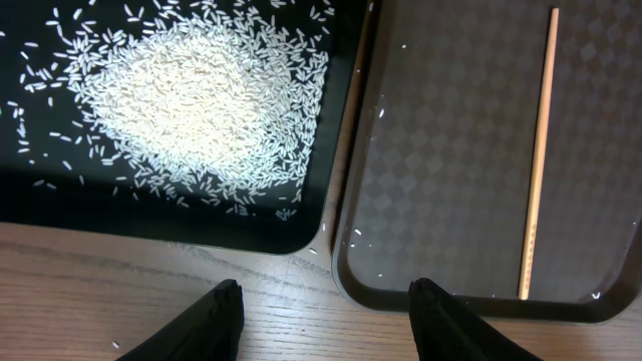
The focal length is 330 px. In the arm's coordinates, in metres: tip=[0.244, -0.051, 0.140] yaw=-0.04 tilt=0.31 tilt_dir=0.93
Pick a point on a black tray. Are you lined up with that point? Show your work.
Black tray: pixel (81, 209)
Spot straight below the gripper: (286, 186)
Gap right in the image ≈ -0.135 m
Gap up in the image ≈ -0.009 m
Image right, in the arm's axes = (cos(yaw), sin(yaw)) = (cos(-0.04), sin(-0.04)) = (0.999, -0.040)
Image up, in the arm's axes = (-sin(yaw), cos(yaw)) = (0.040, 0.999)
Move = gap right × image right + gap up × image up = -0.135 × (0.999, -0.040) + (-0.009) × (0.040, 0.999) = (-0.135, -0.004) m
New position = tip + move = (0.244, -0.051) + (-0.135, -0.004) = (0.109, -0.055) m
Distance to move = √((-0.135)² + (-0.004)²) = 0.135 m
Lined up (within 0.02 m)? 0.135 ≥ 0.02, so no
